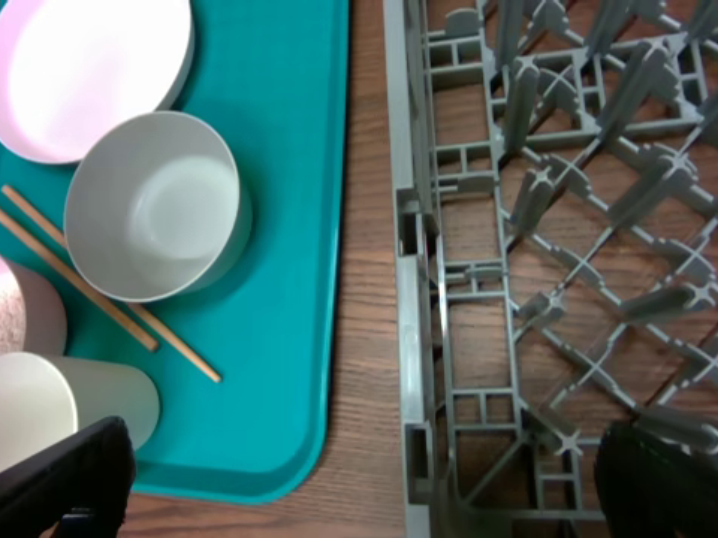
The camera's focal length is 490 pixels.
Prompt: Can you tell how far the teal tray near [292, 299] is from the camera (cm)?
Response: 31.1 cm.

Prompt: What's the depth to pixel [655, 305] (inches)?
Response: 8.4 in.

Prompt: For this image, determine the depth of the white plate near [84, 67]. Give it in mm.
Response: 381 mm.

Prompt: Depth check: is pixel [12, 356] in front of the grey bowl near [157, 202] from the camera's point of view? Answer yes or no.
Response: Yes.

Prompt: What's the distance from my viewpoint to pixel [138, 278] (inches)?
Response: 12.4 in.

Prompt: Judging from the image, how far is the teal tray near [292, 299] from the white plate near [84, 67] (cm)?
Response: 26.0 cm.

